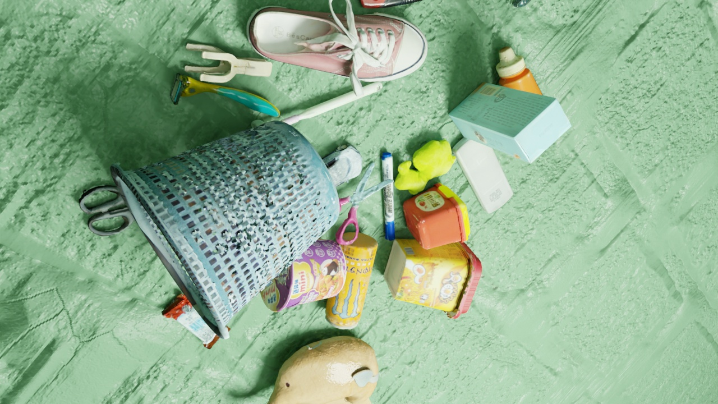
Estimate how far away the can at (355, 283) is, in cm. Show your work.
Edge pixels: (364, 233), (338, 328)
True size: about 15.3 cm
Apparent size = sqrt((364 - 338)^2 + (328 - 233)^2) = 98 px
Focal length: about 510 px
Distance from the camera = focal length * true size / apparent size = 510 * 15.3 / 98 = 79.6 cm
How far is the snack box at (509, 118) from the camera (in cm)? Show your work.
Edge pixels: (463, 100), (560, 137)
True size: about 14.5 cm
Apparent size = sqrt((560 - 463)^2 + (137 - 100)^2) = 104 px
Distance from the camera = focal length * true size / apparent size = 510 * 14.5 / 104 = 71.1 cm
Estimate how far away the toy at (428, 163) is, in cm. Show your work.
Edge pixels: (395, 187), (450, 146)
True size: about 10.5 cm
Apparent size = sqrt((450 - 395)^2 + (187 - 146)^2) = 69 px
Distance from the camera = focal length * true size / apparent size = 510 * 10.5 / 69 = 77.6 cm
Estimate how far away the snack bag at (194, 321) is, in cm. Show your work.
Edge pixels: (171, 303), (214, 343)
True size: about 8.5 cm
Apparent size = sqrt((214 - 171)^2 + (343 - 303)^2) = 59 px
Distance from the camera = focal length * true size / apparent size = 510 * 8.5 / 59 = 73.5 cm
